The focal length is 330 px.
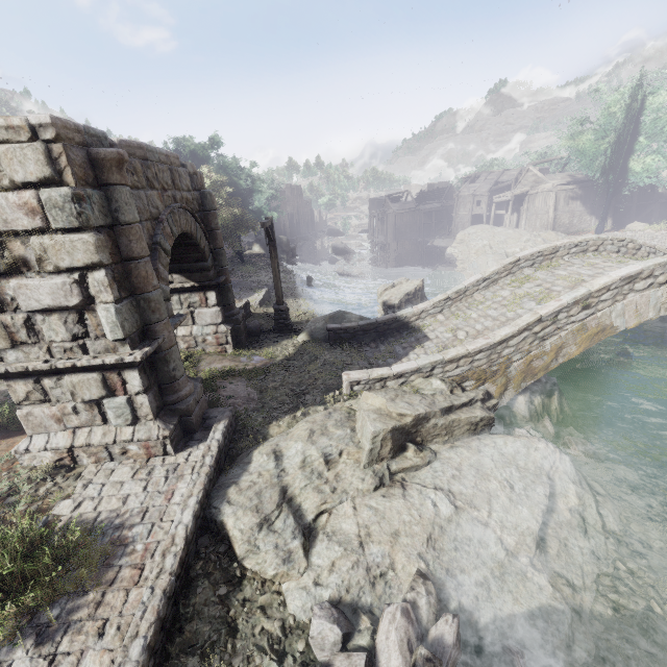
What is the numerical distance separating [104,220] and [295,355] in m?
7.65

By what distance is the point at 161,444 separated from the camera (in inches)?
267

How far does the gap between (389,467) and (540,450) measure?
3.73m

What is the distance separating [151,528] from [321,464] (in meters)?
3.15

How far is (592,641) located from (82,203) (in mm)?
10547

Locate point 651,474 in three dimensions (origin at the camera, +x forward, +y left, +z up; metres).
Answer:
(8.55, -8.16, -3.62)

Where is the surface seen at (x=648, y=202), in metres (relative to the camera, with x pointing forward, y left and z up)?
(35.72, -33.77, 14.01)

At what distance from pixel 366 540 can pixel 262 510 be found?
1876mm

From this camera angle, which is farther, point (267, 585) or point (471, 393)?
point (471, 393)

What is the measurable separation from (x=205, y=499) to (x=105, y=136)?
6705mm

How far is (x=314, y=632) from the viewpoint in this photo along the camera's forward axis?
4539mm

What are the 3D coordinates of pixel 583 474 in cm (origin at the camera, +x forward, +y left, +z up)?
(796, -596, -337)

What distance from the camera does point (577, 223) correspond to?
38375 millimetres

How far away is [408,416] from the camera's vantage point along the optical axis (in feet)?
24.8

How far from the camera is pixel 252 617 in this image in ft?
15.3

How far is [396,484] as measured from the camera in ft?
22.8

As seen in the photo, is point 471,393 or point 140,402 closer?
point 140,402

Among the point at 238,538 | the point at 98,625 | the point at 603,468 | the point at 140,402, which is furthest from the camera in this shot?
the point at 603,468

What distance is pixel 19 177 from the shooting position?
4934 millimetres

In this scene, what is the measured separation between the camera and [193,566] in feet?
16.9

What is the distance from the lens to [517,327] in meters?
9.11

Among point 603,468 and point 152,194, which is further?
point 603,468

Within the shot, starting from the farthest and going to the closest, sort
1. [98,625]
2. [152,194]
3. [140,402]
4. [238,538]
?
1. [152,194]
2. [140,402]
3. [238,538]
4. [98,625]
